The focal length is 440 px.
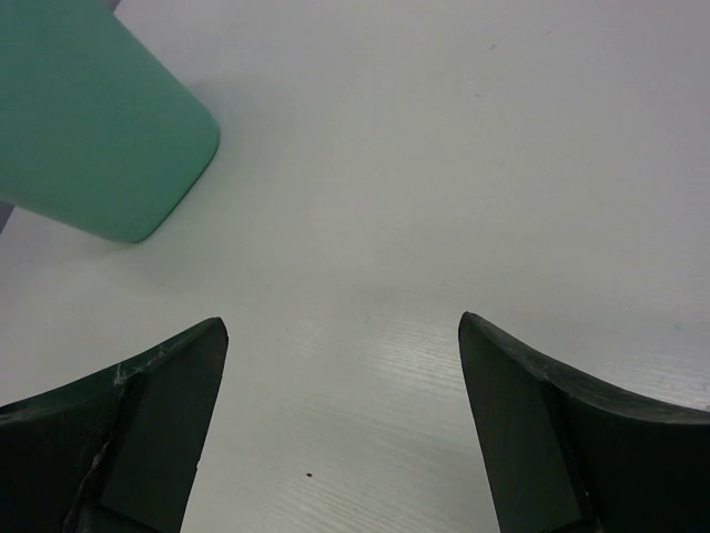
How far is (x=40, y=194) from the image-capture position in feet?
1.228

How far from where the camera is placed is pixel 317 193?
400 millimetres

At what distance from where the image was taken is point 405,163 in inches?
14.65

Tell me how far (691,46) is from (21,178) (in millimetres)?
522

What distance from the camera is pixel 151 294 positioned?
443 mm

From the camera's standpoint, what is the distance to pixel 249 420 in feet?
1.133

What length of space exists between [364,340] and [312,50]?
33.3 centimetres

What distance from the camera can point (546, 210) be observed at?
1.011 feet

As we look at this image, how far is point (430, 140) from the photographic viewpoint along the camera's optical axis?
14.57 inches

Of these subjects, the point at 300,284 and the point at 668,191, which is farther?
the point at 300,284

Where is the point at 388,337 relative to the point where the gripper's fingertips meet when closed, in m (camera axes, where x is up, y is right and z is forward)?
(-0.030, 0.028, 0.173)

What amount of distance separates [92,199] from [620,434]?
45.2 centimetres

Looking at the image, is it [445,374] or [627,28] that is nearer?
[445,374]

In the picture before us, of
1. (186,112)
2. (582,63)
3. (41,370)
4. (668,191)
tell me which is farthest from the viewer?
(41,370)

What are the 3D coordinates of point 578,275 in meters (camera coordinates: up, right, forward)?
(-0.004, 0.144, 0.284)

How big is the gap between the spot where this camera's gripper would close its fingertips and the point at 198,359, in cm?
4.8

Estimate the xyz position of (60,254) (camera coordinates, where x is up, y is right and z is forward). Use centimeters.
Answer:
(1.9, -36.7, 53.7)

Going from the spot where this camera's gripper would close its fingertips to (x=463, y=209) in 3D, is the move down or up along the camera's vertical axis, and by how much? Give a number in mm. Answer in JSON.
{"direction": "up", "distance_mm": 65}

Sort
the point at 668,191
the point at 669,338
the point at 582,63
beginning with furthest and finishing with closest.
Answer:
the point at 582,63 → the point at 668,191 → the point at 669,338

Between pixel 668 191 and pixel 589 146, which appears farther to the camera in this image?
pixel 589 146

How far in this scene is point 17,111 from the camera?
1.059ft

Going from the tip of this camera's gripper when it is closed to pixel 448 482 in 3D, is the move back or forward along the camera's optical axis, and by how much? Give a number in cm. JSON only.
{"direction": "forward", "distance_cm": 12.3}

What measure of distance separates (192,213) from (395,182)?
0.739ft

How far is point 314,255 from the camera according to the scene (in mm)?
376

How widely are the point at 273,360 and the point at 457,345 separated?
149 millimetres

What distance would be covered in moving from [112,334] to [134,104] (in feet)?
0.748

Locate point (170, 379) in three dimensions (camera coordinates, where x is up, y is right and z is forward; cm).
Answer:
(-2.6, -4.5, 10.5)
